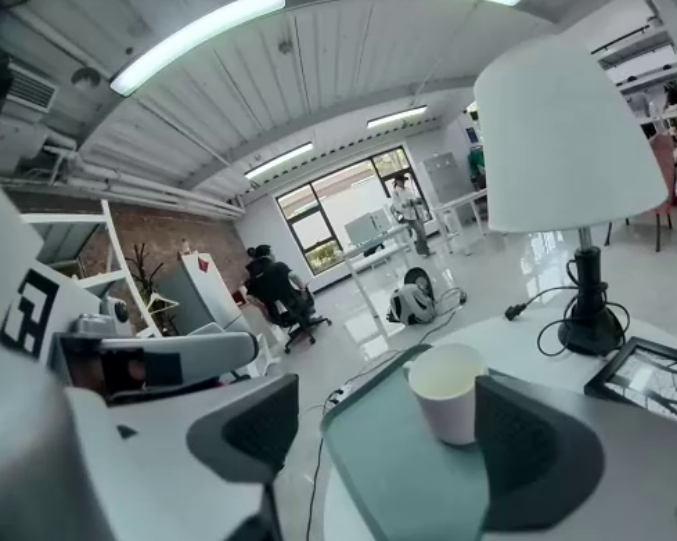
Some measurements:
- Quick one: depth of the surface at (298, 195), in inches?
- 180.9 inches
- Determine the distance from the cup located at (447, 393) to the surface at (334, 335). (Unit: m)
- 2.284 metres
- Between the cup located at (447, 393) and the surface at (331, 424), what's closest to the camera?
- the cup located at (447, 393)
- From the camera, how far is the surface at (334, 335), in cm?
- 234.5 centimetres
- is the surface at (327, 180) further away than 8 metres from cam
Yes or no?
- no
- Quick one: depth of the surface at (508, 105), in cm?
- 12.8 centimetres
